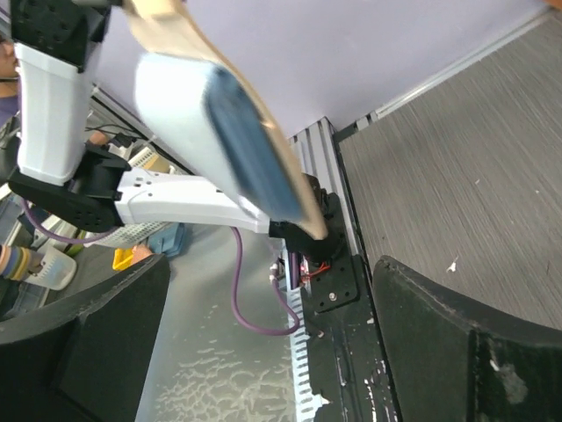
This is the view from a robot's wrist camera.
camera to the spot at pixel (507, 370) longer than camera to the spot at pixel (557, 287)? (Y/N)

N.

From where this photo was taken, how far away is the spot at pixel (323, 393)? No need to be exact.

Around 46 cm.

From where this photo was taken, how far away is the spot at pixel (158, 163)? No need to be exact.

Around 83 cm.

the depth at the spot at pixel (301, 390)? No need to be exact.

Around 48 cm.

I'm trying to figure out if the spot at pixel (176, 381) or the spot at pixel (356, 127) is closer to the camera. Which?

The spot at pixel (176, 381).

